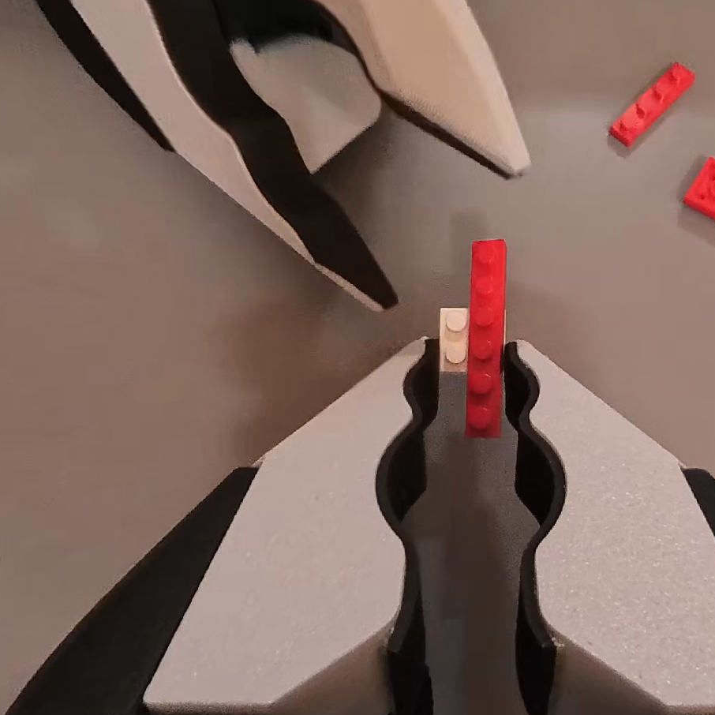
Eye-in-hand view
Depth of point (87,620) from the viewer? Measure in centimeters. 7.8 cm
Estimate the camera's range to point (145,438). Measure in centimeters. 19.1 cm
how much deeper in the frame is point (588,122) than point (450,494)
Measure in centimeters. 2.7 cm
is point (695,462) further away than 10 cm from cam yes
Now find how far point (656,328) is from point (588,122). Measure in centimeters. 7.1 cm
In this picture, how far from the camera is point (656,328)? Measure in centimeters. 16.9 cm
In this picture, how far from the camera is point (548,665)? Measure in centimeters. 6.6 cm
